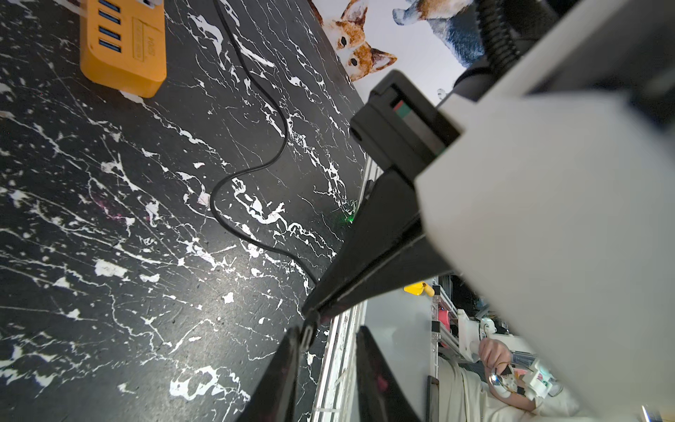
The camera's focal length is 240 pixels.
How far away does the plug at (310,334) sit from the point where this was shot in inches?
4.3in
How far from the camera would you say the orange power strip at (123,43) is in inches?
7.2in
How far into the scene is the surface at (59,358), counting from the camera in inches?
6.1in
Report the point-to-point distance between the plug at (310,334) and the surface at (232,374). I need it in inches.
7.6in
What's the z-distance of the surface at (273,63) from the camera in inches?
13.9in
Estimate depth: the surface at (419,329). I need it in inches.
26.2in
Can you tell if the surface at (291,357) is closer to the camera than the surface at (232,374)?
yes
